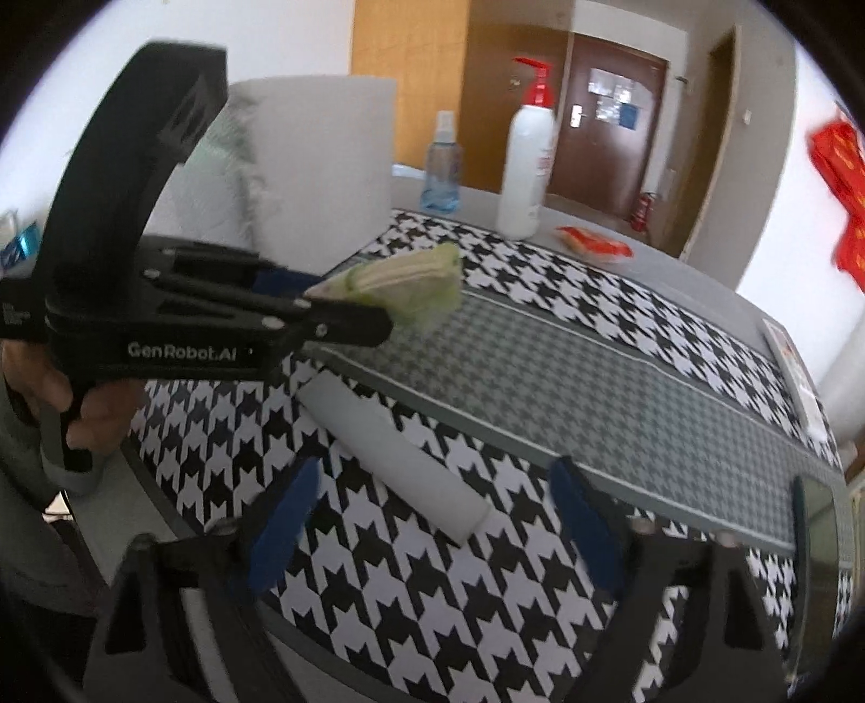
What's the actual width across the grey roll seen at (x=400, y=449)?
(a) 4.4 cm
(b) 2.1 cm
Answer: b
